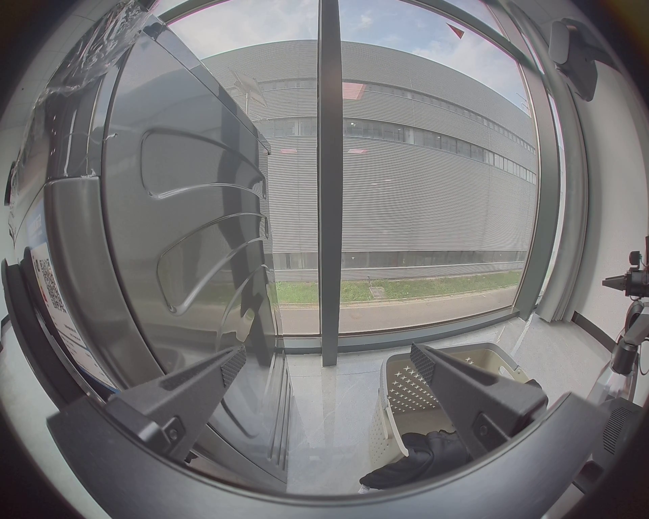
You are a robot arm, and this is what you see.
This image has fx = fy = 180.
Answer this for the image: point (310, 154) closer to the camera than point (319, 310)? Yes
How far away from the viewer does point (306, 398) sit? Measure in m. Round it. 0.57 m
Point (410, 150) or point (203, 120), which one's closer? Point (203, 120)
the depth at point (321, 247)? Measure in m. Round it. 0.62 m
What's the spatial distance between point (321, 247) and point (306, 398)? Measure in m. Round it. 0.59 m
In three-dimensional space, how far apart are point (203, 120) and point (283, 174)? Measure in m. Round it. 0.60 m
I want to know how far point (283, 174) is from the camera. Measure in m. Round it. 0.66 m
